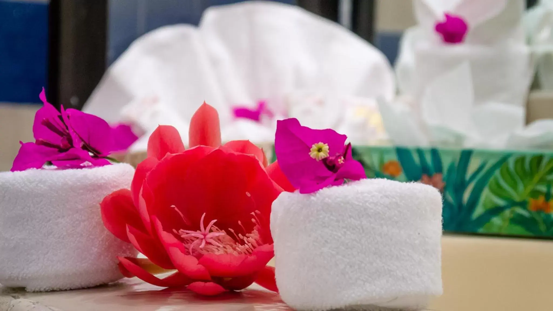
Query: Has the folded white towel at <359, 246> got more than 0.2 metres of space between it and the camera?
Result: yep
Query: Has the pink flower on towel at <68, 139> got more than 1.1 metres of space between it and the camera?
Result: nope
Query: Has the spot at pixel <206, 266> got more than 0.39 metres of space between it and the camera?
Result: yep
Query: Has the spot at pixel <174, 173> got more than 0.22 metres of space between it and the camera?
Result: yep
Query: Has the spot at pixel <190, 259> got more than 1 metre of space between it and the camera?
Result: nope
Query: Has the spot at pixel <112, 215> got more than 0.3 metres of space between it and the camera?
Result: yep
